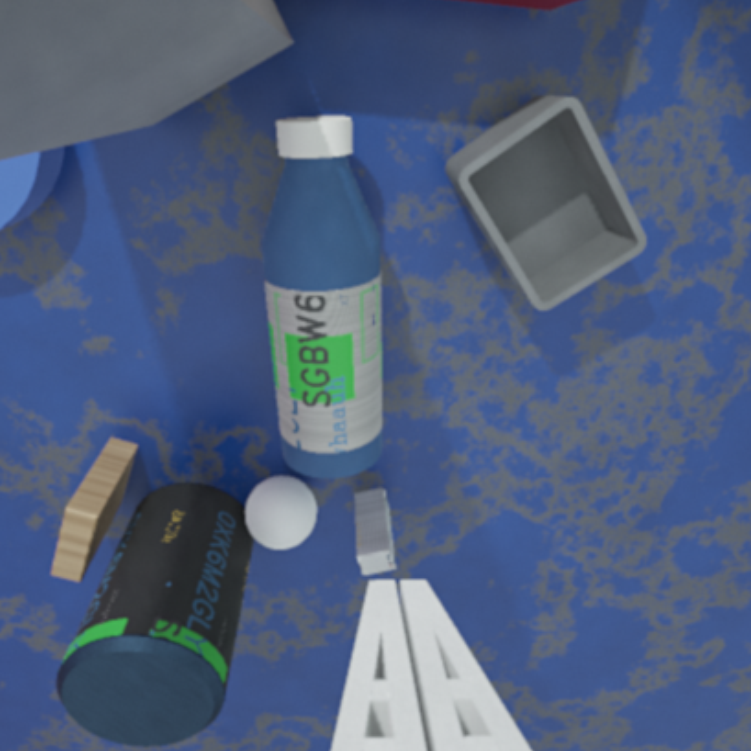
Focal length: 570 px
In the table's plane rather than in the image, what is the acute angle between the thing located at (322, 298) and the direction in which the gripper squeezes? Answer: Approximately 88°
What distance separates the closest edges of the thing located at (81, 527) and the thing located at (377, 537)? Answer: Approximately 12.9 centimetres
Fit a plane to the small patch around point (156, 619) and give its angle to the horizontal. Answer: Approximately 90°
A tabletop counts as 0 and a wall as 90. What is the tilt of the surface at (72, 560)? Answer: Approximately 0°
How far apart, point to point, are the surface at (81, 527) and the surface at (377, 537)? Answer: Approximately 14.7 centimetres
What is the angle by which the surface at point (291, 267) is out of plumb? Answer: Approximately 63°
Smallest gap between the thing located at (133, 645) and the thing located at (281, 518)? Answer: Approximately 0.6 centimetres
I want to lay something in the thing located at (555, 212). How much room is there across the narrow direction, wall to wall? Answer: Approximately 4.7 centimetres
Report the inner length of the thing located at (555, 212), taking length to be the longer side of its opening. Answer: Approximately 6.8 centimetres
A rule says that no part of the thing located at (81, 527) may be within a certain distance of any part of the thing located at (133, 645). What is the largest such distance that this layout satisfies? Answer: Approximately 0.9 centimetres
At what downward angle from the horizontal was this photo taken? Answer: Approximately 62°
